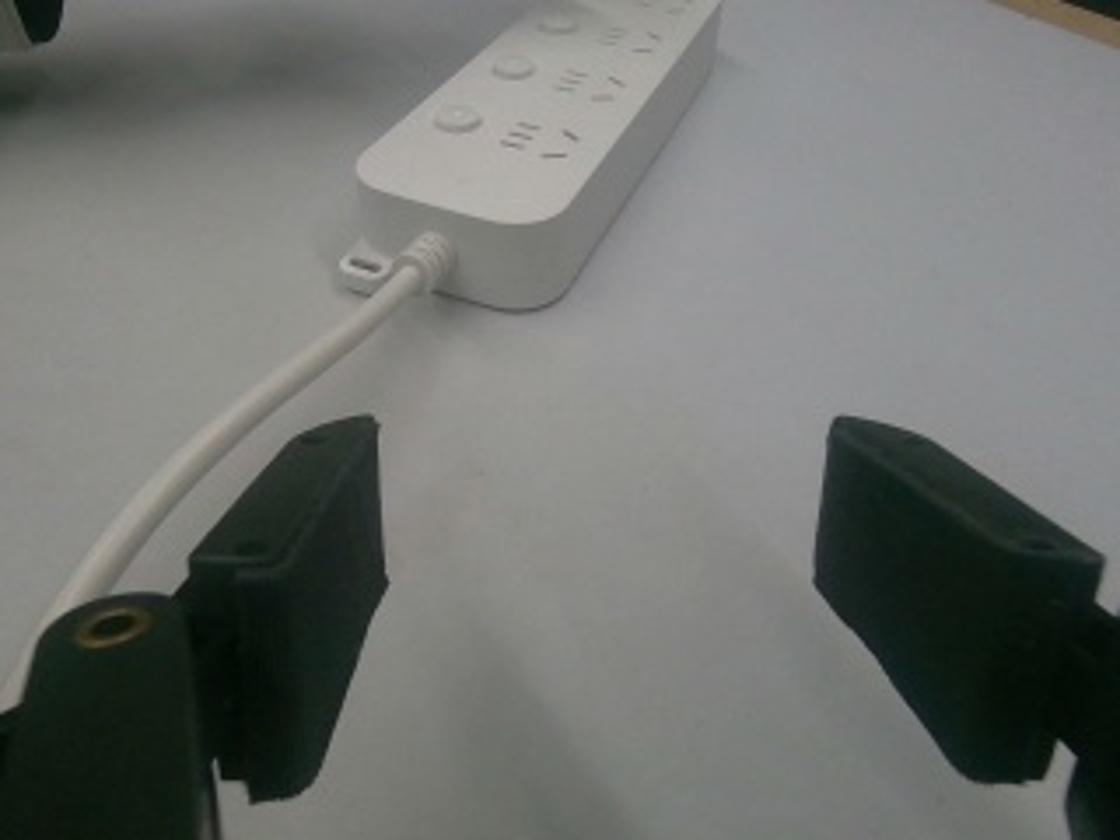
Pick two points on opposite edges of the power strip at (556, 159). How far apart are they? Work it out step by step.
Physical size ≈ 7.2 cm
Opposite edges: (446, 86), (621, 202)
Apparent size = √((621 - 446)² + (202 - 86)²) = 210 px
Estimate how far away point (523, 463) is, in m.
0.189
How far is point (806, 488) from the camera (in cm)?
18.5
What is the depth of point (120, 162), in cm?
27.7
